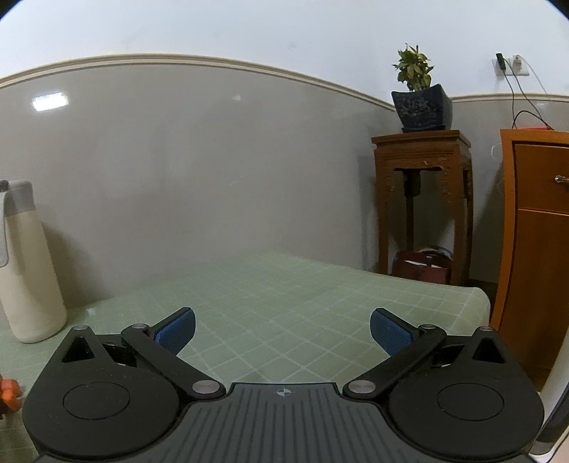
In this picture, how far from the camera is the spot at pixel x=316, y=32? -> 31 in
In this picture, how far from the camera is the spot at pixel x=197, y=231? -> 24 in
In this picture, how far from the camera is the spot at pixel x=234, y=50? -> 24 in
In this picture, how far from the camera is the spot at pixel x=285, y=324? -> 14 in
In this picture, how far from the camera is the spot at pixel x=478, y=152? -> 34 in
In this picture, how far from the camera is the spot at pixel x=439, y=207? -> 42 in
